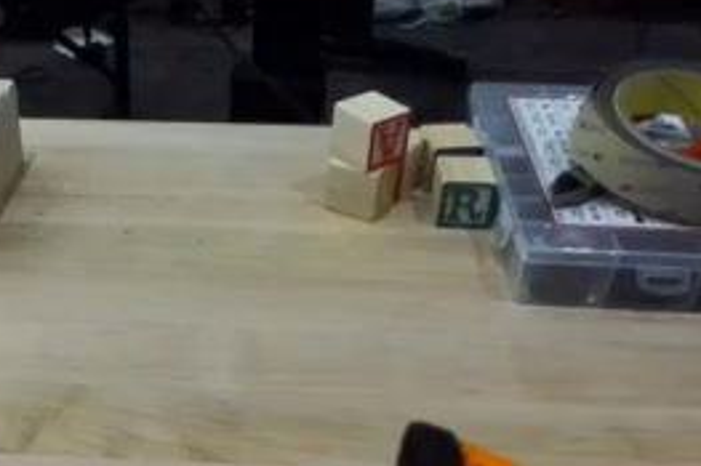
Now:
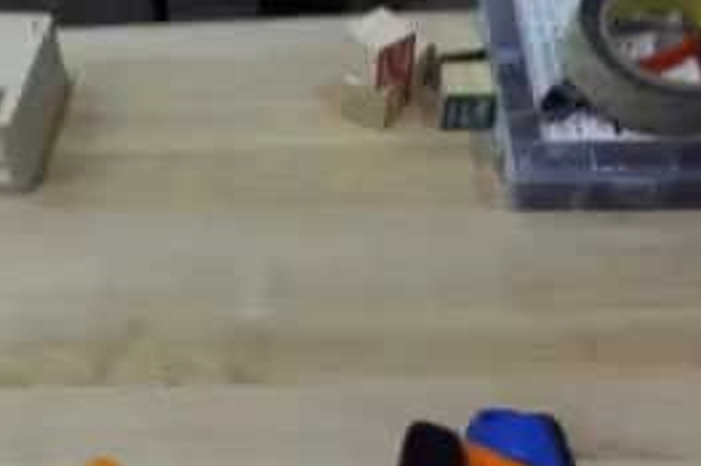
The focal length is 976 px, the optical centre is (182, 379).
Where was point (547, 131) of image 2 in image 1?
[560, 216]
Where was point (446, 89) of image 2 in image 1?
[442, 179]
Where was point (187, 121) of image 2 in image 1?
[153, 202]
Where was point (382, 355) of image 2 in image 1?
[378, 438]
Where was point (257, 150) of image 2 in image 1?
[230, 232]
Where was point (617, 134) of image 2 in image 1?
[638, 222]
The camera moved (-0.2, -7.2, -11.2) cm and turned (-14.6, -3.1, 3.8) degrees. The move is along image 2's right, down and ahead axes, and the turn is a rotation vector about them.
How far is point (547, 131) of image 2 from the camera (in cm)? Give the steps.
Match in image 1: (560, 216)
Lens distortion: small
With the camera's turn undone = (560, 216) rotated by (14.6, 3.1, -3.8) degrees = (636, -95)
Shift in y = -95 - 131 = -226 px
Pixels from centre = -95 - 379 = -474 px
Depth = (focal length × move down - pixels from centre × move ahead) / shift = (976 × (-7.2) - (-474) × (-11.2)) / (-226) = (-7027.2 - 5308.8) / (-226) = -12336 / (-226) = 54.6 cm
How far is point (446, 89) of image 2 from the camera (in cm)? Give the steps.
Match in image 1: (442, 179)
Lens distortion: small
With the camera's turn undone = (442, 179) rotated by (14.6, 3.1, -3.8) degrees = (503, -128)
Shift in y = -128 - 89 = -217 px
Pixels from centre = -128 - 379 = -507 px
Depth = (focal length × move down - pixels from centre × move ahead) / shift = (976 × (-7.2) - (-507) × (-11.2)) / (-217) = (-7027.2 - 5678.4) / (-217) = -12705.6 / (-217) = 58.6 cm
